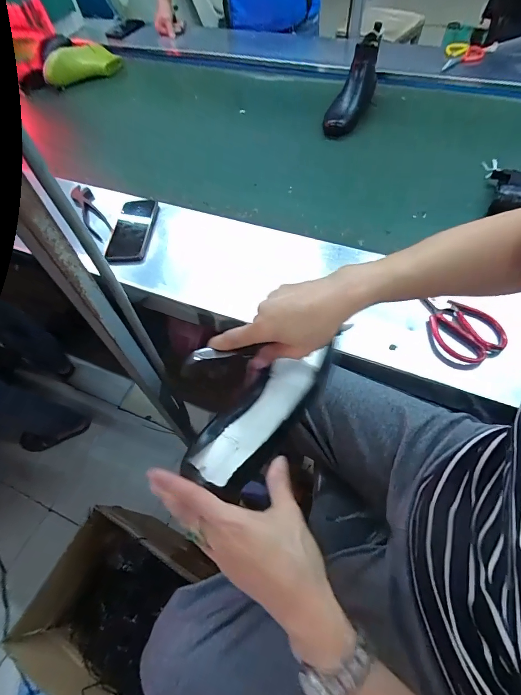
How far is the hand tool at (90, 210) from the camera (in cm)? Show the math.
Opposite edges: (73, 188), (104, 244)
Real size across the line of sight ≈ 14.2 cm
Size in pixels = √((104 - 73)² + (244 - 188)²) = 64 px
Focal length ≈ 340 px
Distance from the camera = focal length · real size / size in pixels = 340 · 14.2 / 64 = 75.4 cm
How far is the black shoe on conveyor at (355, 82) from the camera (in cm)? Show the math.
Opposite edges: (382, 23), (330, 138)
Real size across the line of sight ≈ 34.4 cm
Size in pixels = √((382 - 330)² + (138 - 23)²) = 126 px
Distance from the camera = focal length · real size / size in pixels = 340 · 34.4 / 126 = 92.8 cm
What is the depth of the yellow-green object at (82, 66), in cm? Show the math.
Opposite edges: (43, 76), (121, 57)
Real size across the line of sight ≈ 27.5 cm
Size in pixels = √((121 - 43)² + (76 - 57)²) = 80 px
Distance from the camera = focal length · real size / size in pixels = 340 · 27.5 / 80 = 116.9 cm
